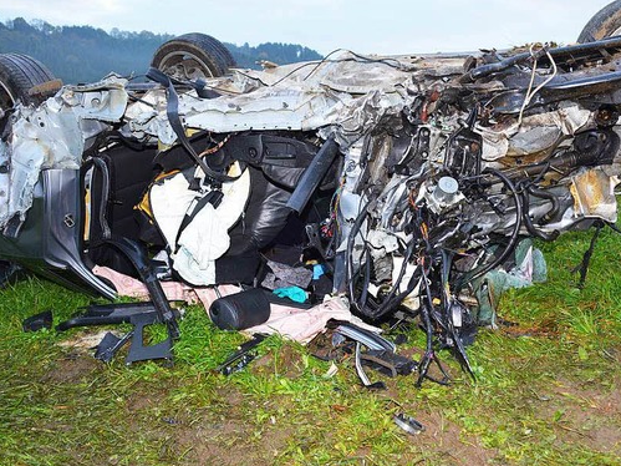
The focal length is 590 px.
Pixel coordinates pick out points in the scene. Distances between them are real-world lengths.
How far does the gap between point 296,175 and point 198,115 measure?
2.58 feet

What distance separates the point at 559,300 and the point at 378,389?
6.04 feet

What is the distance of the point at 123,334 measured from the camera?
4304 millimetres

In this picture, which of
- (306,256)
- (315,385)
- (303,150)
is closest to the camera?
(315,385)

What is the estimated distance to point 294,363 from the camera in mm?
3649

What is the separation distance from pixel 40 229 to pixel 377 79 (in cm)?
263

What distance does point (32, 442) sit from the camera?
3.11 metres

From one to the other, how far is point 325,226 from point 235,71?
64.7 inches

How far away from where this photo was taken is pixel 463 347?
11.9 feet

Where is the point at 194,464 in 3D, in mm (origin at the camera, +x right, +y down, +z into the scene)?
(-556, 1112, 2885)

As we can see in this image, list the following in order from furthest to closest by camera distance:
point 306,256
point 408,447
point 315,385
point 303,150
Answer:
point 306,256
point 303,150
point 315,385
point 408,447

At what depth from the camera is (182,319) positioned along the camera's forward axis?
14.3 feet

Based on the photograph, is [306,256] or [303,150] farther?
[306,256]

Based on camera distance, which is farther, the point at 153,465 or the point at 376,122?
the point at 376,122

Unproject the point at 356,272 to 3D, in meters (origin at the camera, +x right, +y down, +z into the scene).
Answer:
(0.30, 0.25, 3.84)

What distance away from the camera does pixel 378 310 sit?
3764 millimetres

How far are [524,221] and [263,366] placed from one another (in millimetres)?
1906

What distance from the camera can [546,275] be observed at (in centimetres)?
486

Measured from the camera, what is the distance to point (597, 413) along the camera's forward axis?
310cm

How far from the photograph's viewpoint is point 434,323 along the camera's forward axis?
12.2ft

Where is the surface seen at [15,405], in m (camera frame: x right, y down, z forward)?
(-1.70, 0.99, 3.49)

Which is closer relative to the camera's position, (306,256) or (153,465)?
(153,465)

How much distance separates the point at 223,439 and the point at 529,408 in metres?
1.63
